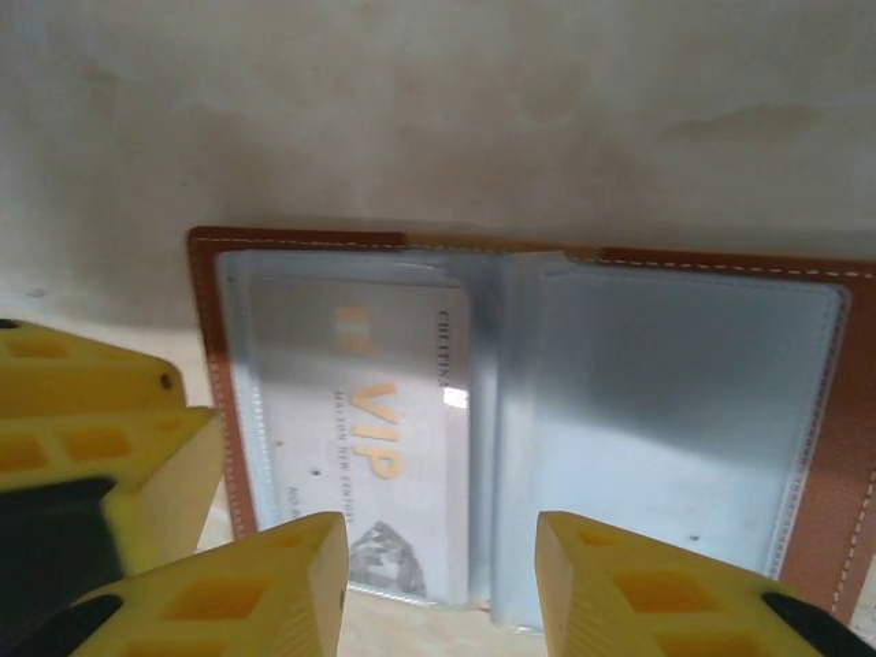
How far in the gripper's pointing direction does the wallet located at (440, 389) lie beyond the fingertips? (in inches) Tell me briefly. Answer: Around 1.5 inches to go.
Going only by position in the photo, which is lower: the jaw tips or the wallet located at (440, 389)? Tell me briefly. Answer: In the photo, the jaw tips appear lower than the wallet located at (440, 389).
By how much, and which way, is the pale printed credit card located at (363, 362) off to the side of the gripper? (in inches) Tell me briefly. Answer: About 0.7 inches to the left, I think.
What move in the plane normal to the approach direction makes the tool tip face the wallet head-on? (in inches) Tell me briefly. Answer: 0.0 inches to the left and 0.3 inches up.
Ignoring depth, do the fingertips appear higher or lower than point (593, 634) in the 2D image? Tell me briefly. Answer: The fingertips are higher in the 2D image.
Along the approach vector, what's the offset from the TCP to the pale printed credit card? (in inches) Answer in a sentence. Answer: It's 1.8 inches.
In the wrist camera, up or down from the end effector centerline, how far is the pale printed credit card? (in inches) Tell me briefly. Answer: 0.4 inches up in the tool frame.
